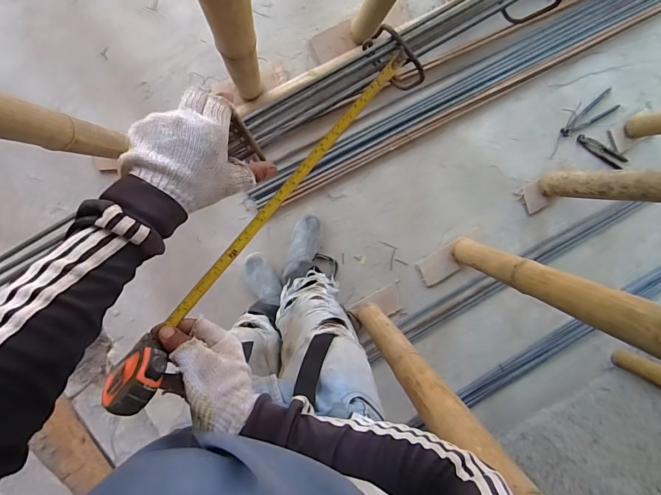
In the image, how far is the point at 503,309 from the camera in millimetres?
1464

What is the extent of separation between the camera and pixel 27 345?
0.27 m

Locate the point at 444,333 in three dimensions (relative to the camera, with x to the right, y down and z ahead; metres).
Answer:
(0.438, 0.329, 1.474)

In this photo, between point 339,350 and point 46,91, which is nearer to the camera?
point 339,350

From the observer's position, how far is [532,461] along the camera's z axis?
1.41 m

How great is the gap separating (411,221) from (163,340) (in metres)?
1.12

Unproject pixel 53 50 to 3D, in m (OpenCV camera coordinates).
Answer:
(-0.862, -0.615, 1.201)

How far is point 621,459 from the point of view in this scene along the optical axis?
1.22 metres

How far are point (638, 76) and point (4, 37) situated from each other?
211.5cm

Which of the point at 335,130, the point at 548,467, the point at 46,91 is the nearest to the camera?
the point at 335,130

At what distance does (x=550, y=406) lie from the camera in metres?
1.52

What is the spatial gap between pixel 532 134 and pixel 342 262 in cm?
81.0

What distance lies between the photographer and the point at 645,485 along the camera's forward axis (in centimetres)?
112.5

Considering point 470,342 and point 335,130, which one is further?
point 470,342

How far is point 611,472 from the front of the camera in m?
1.20

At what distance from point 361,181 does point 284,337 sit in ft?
2.29

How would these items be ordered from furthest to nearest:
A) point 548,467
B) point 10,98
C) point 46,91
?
point 548,467, point 46,91, point 10,98

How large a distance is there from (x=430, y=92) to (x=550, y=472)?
4.530ft

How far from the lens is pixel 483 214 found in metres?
1.41

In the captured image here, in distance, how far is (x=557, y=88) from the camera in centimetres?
135.1

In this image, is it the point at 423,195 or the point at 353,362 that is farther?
the point at 423,195

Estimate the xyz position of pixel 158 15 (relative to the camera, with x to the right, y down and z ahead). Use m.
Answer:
(-0.552, -0.746, 1.228)

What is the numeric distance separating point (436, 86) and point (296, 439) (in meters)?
1.27
